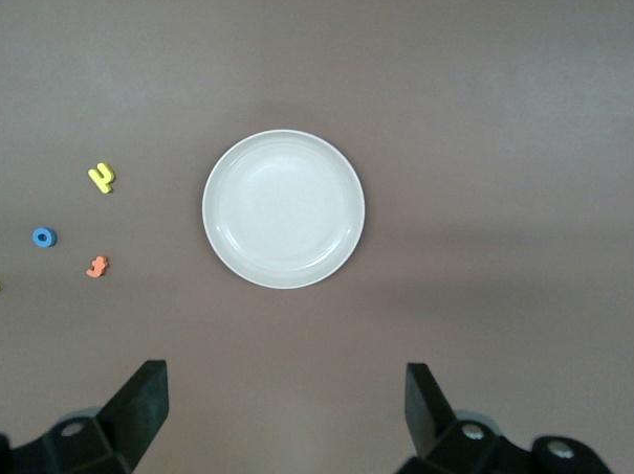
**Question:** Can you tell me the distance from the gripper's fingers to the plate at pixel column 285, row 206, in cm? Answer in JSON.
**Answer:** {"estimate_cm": 36.2}

